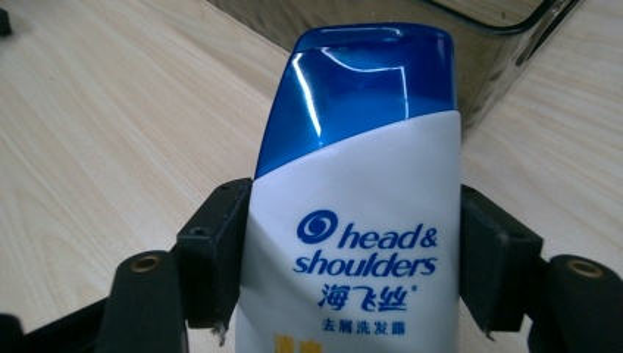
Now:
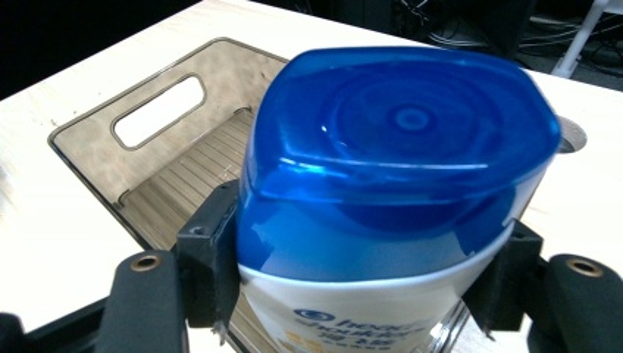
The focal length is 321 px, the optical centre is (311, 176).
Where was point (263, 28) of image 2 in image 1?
out of view
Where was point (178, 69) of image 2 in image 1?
out of view
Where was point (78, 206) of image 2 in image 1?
out of view
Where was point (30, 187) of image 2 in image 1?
out of view
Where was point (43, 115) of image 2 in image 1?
out of view
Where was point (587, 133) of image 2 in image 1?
out of view
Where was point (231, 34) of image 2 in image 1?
out of view
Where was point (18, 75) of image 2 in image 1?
out of view
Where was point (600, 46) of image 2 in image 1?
out of view
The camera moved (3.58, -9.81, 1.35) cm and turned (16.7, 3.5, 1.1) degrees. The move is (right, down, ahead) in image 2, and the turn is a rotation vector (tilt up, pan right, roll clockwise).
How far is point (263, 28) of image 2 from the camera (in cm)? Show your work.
In image 1: out of view, so can't triangulate
Estimated depth ≈ 44.6 cm
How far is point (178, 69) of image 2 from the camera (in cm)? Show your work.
In image 1: out of view, so can't triangulate
Estimated depth ≈ 26.0 cm
